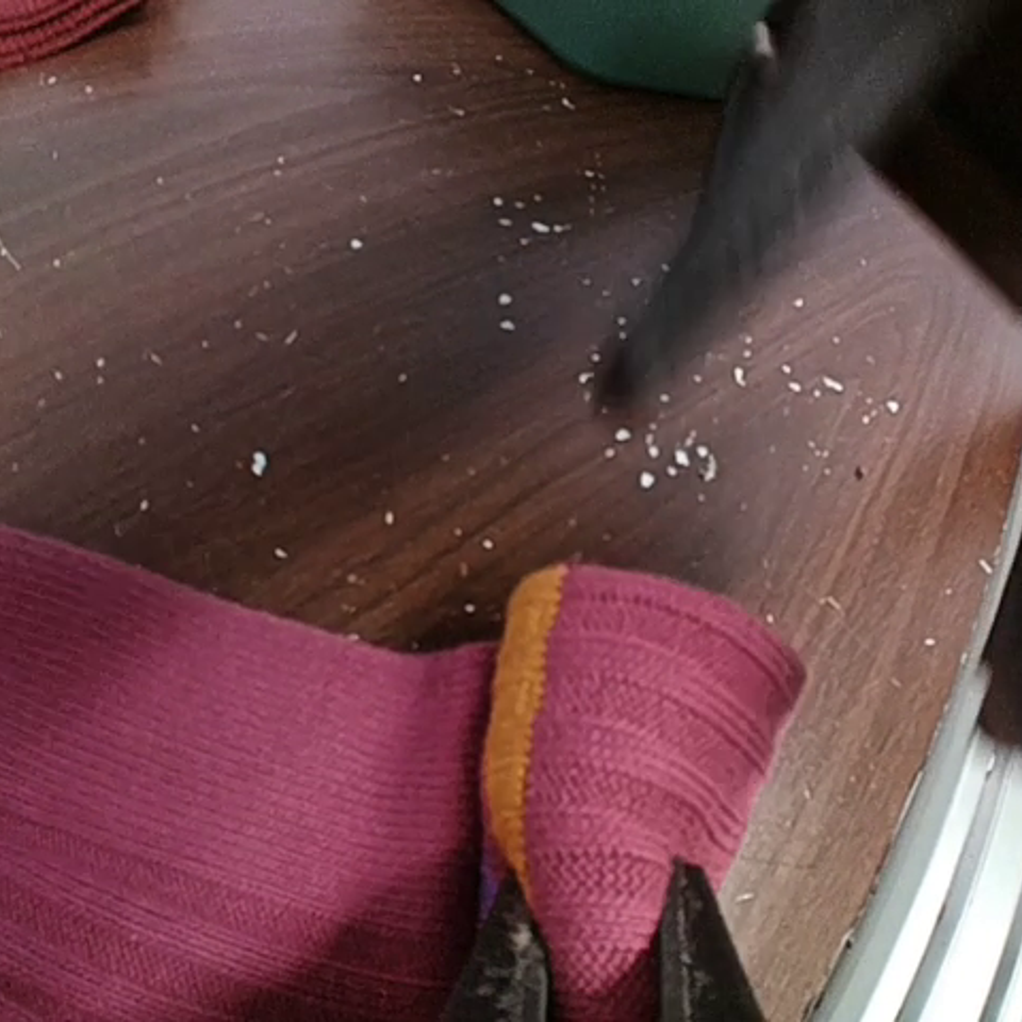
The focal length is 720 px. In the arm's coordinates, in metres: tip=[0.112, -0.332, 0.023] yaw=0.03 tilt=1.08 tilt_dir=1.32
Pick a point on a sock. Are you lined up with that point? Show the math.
Sock: pixel (216, 818)
Where the gripper would land if lowered vertically: (602, 897)
Error right in the picture: about -0.055 m
Error up in the picture: about 0.006 m
Picture right, in the arm's axes = (cos(yaw), sin(yaw)) = (cos(0.03), sin(0.03)) = (1.000, 0.030)
Picture up, in the arm's axes = (-sin(yaw), cos(yaw)) = (-0.030, 1.000)
Move = error right * picture right + error up * picture up = -0.055 * (1.000, 0.030) + 0.006 * (-0.030, 1.000) = (-0.055, 0.004) m
Goal = tip + move = (0.112, -0.332) + (-0.055, 0.004) = (0.057, -0.328) m
Length of the move = sqrt((-0.055)^2 + 0.004^2) = 0.055 m
Lined up (within 0.02 m)? 0.055 >= 0.02, so no
